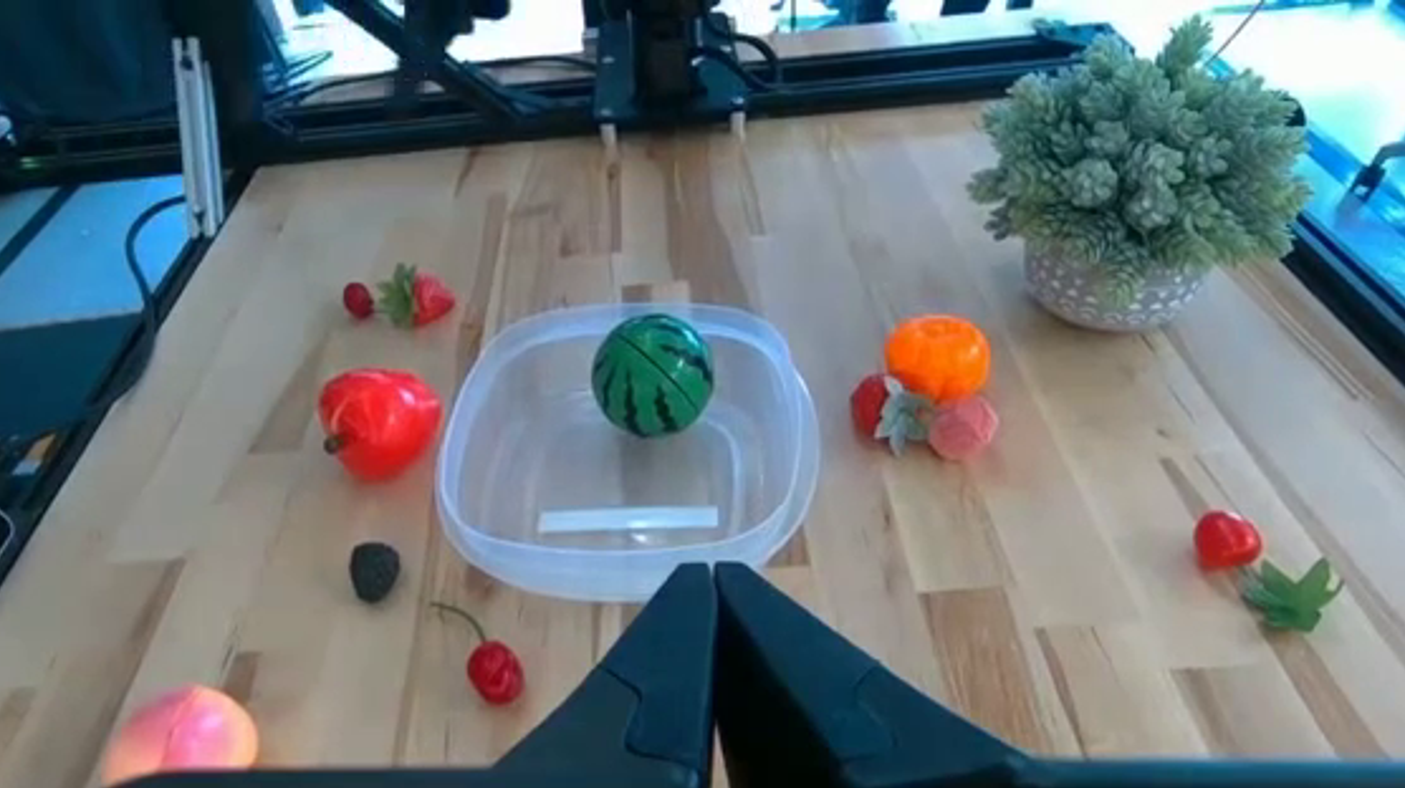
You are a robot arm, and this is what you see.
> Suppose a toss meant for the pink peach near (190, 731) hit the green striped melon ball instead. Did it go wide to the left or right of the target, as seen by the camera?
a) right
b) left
a)
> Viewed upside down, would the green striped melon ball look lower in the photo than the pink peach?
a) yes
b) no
a)
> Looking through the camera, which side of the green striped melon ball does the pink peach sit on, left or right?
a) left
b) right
a)
